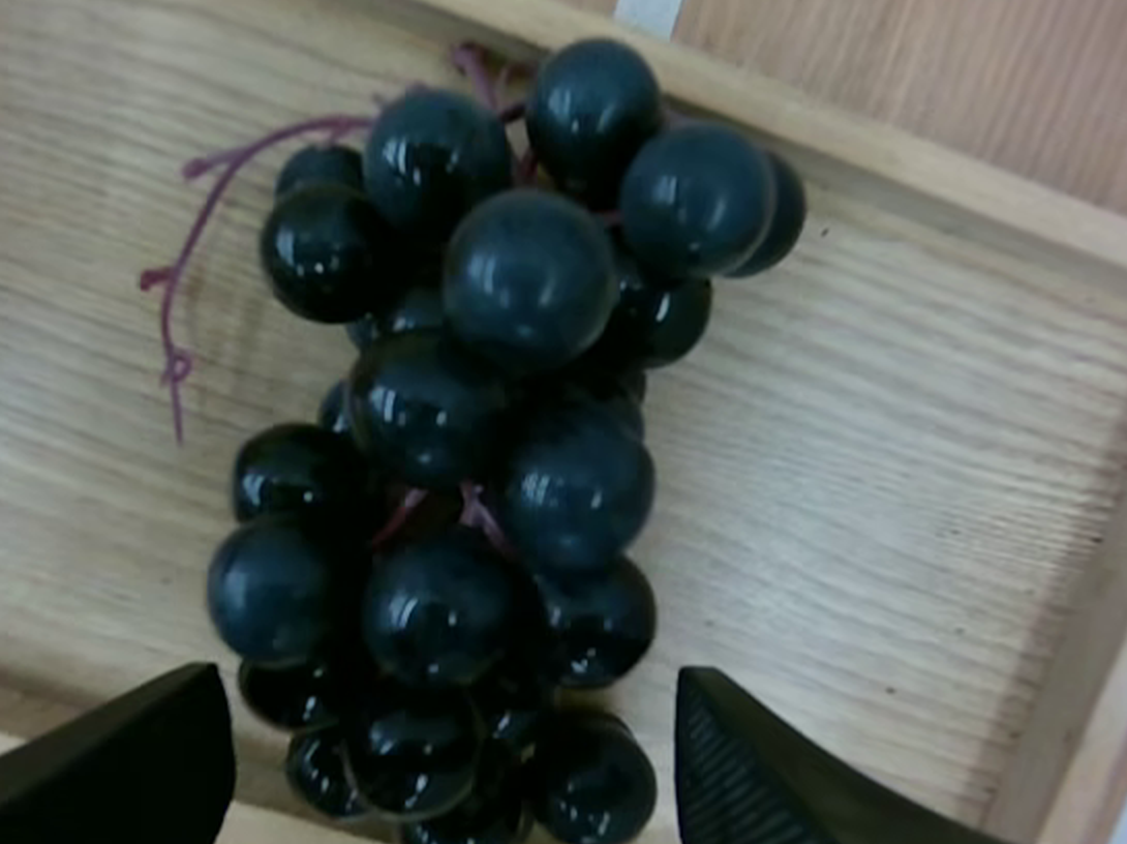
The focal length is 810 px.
gripper aperture needed for the grapes at x=476, y=454? No need to be exact.
2 cm
I want to know how far the purple stem at x=209, y=205 is from the camera. No need to be exact.
14 cm
Distance of the grapes at x=476, y=454 from the lens? No need to be exact.
10 cm
